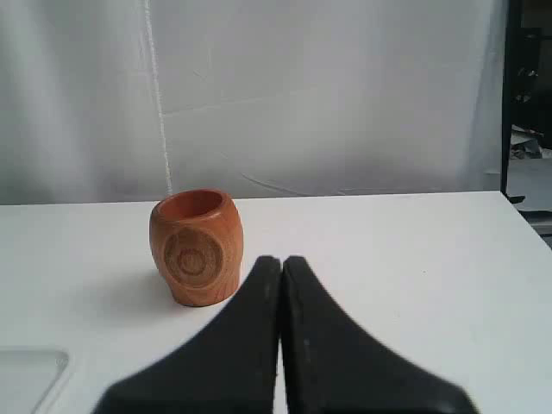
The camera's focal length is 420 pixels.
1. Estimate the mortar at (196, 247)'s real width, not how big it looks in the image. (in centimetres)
~10.1cm
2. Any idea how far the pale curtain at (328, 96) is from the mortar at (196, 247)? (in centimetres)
~44.0cm
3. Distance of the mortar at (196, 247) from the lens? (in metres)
~0.450m
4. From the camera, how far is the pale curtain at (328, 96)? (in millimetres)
~778mm
